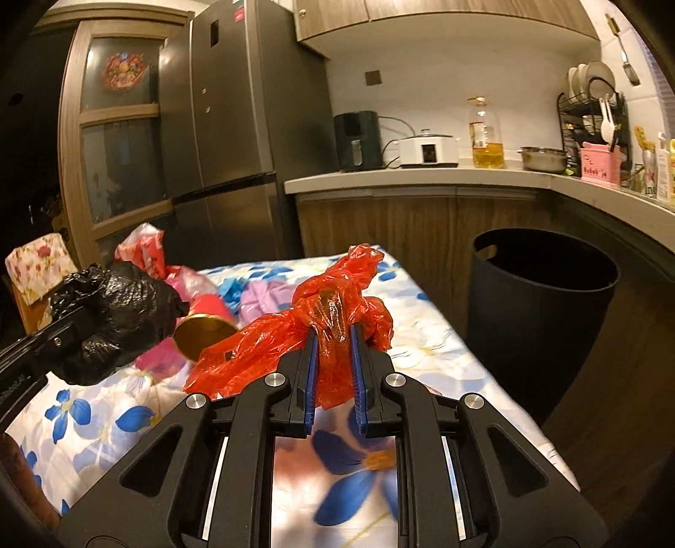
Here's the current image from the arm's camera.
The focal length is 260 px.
What distance is the spot at pixel (x=325, y=106) from the camera at?
Answer: Somewhere near 1.22 m.
Measure the spot at pixel (x=134, y=127) to the spot at pixel (x=193, y=357), straight line.
Answer: ~1.45 m
Quick check: how far is the spot at pixel (x=488, y=323) from the spot at pixel (x=325, y=106)?
Answer: They're about 1.39 m apart.
Please report the distance between the lens and the spot at pixel (x=309, y=414).
Answer: I'd say 0.06 m.
